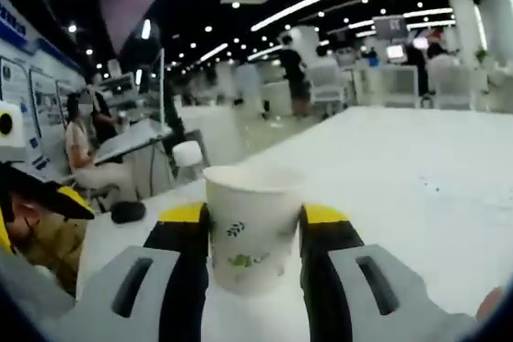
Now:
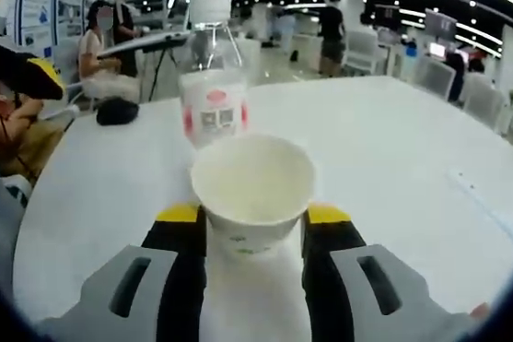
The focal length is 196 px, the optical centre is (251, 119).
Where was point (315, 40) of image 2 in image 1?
[281, 84]
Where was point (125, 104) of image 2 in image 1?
[133, 205]
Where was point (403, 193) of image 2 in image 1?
[366, 220]
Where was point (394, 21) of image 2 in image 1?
[349, 40]
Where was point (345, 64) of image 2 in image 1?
[315, 101]
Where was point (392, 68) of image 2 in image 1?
[361, 85]
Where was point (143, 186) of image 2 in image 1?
hidden
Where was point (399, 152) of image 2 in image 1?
[361, 186]
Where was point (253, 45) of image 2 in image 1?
[226, 111]
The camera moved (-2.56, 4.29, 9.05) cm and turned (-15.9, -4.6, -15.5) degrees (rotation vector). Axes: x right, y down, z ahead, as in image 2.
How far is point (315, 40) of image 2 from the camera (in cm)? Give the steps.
Match in image 1: (281, 84)
Lens distortion: too large to triangulate
Depth ≈ 400.4 cm
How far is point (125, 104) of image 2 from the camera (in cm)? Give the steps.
Match in image 1: (133, 205)
Lens distortion: too large to triangulate
Depth ≈ 31.5 cm
